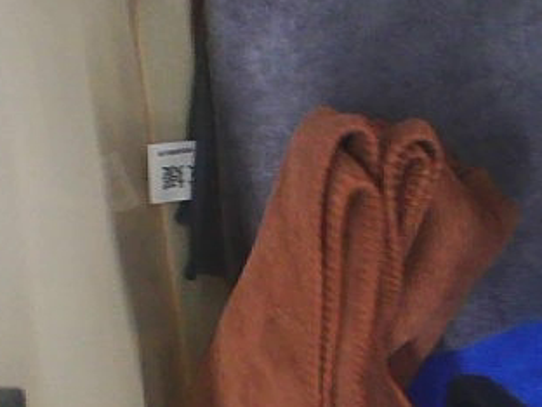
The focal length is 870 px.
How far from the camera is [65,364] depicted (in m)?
0.27

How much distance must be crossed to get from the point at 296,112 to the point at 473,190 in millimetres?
77

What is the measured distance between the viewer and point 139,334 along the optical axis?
0.33m

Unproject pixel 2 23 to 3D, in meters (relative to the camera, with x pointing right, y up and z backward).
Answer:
(-0.083, 0.055, -0.265)

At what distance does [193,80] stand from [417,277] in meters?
0.14

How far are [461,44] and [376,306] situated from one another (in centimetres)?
12.9

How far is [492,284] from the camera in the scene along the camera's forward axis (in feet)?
1.11

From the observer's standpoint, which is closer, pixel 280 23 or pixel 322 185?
pixel 322 185

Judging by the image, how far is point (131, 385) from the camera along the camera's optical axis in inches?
12.39

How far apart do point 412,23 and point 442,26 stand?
11mm

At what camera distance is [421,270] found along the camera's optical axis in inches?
11.17

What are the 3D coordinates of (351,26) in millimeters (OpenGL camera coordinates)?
(32, 70, -347)

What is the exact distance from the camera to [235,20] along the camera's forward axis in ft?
1.15

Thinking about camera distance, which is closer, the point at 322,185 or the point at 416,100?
the point at 322,185

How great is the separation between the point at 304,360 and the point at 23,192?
0.331 ft

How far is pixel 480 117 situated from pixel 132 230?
0.14 metres

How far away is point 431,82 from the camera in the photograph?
0.34m

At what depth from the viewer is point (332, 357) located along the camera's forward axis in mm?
266

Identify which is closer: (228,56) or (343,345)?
(343,345)

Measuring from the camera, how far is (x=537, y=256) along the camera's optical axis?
0.34 m

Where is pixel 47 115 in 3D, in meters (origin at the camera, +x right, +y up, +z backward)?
(-0.074, 0.029, -0.286)
